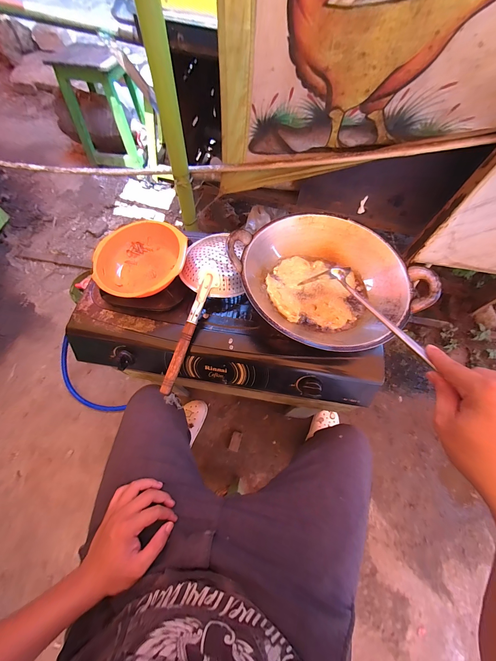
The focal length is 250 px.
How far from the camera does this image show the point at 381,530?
2.940 ft

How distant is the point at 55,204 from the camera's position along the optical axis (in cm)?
138.7

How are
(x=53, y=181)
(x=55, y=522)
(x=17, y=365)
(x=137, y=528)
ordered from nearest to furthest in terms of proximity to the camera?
(x=137, y=528)
(x=55, y=522)
(x=17, y=365)
(x=53, y=181)

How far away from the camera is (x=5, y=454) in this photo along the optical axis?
943mm

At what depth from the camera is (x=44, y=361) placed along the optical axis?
1122 mm

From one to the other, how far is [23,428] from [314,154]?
144.7cm

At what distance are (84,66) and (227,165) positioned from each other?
32.62 inches

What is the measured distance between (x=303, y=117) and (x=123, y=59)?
1.941 feet

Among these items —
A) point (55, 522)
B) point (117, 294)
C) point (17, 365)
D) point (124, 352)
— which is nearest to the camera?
point (117, 294)

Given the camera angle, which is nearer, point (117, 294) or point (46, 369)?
point (117, 294)

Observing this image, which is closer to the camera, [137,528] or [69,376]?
[137,528]

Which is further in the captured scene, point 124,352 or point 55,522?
point 55,522

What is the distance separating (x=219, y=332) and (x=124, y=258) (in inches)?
11.60

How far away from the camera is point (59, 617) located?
311 millimetres

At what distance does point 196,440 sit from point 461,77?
1.31 meters

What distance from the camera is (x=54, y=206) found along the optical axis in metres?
1.39

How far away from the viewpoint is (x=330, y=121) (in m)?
0.69

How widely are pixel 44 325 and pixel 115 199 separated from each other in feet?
2.56

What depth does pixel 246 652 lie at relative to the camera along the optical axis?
26.8cm

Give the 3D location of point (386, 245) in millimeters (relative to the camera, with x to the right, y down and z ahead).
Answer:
(292, -180, 528)

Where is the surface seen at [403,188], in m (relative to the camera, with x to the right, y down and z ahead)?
(0.594, -0.543, 0.959)

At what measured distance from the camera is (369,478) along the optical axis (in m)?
0.51

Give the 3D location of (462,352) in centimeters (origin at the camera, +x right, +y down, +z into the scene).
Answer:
(100.5, 10.3, 117.1)
